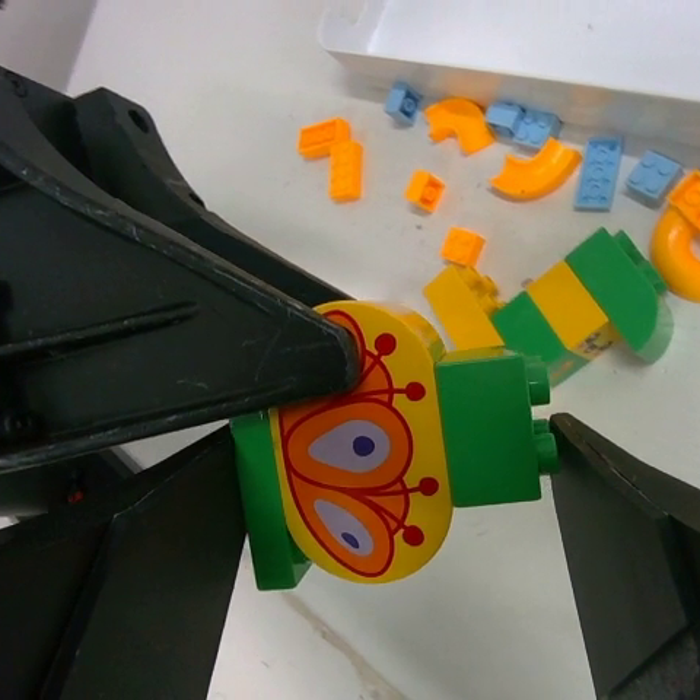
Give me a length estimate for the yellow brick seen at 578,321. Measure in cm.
It comes to about 3.8 centimeters.

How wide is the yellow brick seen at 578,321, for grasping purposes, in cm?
Best guess: 1.8 centimeters.

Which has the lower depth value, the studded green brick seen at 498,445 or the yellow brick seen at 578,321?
I'd say the studded green brick.

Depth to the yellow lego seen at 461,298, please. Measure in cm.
Its depth is about 24.6 centimeters.

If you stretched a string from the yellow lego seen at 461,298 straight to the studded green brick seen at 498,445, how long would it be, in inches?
Close to 5.2 inches.

